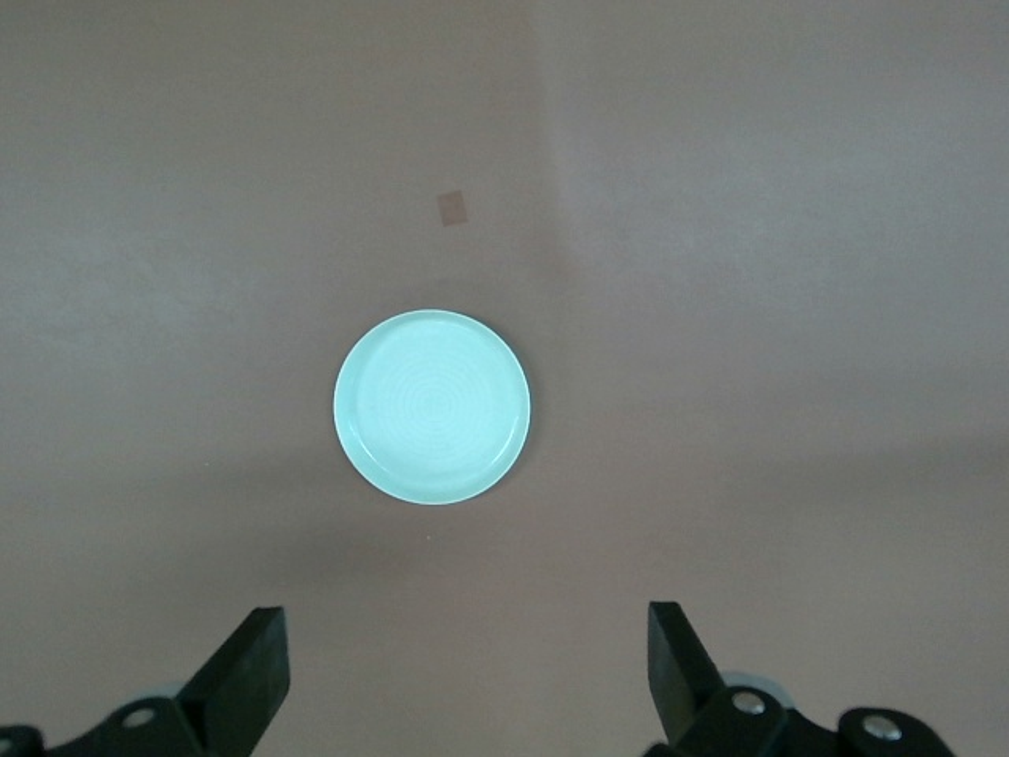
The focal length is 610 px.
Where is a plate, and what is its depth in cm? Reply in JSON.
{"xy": [432, 390], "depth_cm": 58.5}
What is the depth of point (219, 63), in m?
0.554
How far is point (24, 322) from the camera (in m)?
0.579
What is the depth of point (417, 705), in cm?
62.0
